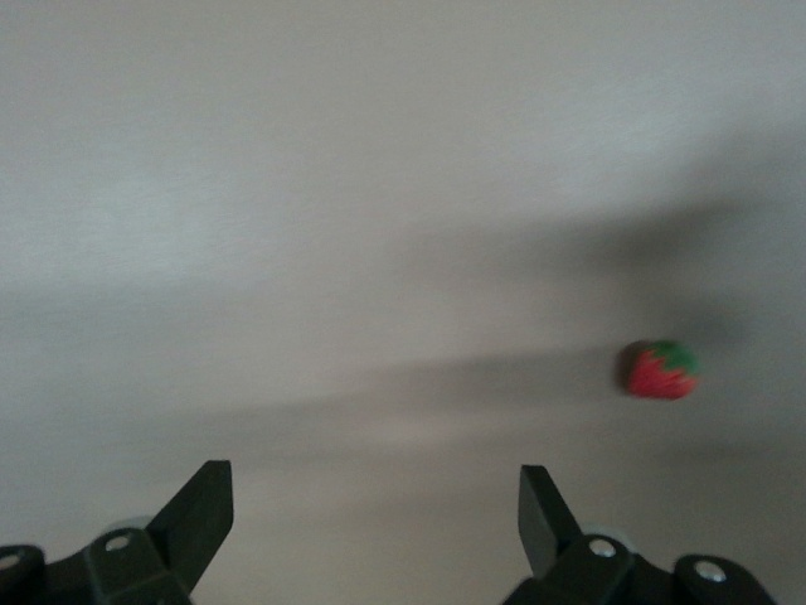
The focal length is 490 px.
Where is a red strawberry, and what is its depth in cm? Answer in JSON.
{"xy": [664, 372], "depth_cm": 26.5}
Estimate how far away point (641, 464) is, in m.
0.294
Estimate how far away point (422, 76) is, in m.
0.257
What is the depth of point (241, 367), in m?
0.277
